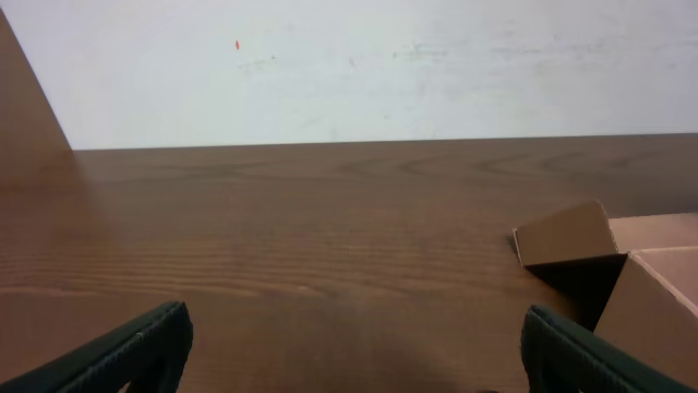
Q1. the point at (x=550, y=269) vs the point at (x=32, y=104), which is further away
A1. the point at (x=32, y=104)

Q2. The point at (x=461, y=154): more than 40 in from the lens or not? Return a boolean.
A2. false

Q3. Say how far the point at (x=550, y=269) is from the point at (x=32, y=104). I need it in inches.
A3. 30.7 in

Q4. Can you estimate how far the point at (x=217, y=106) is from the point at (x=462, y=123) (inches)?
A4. 15.9 in

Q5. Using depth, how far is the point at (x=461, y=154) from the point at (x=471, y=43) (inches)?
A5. 6.4 in

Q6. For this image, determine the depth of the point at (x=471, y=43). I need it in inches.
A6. 20.2 in

